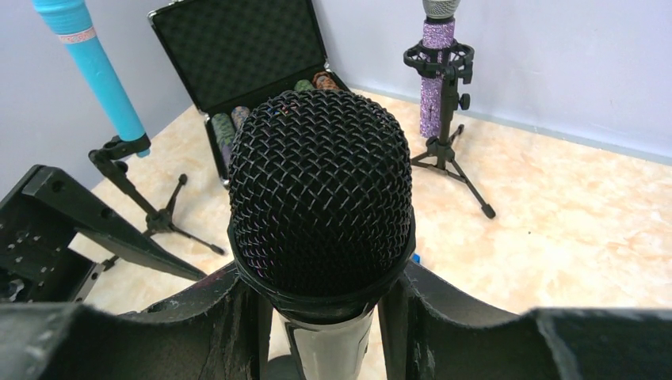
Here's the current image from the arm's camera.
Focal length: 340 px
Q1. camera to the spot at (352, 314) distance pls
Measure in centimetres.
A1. 9.5

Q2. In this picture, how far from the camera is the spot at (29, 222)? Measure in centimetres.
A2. 20.6

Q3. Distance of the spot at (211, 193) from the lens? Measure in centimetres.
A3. 63.6

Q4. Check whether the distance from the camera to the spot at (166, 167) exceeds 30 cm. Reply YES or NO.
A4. YES

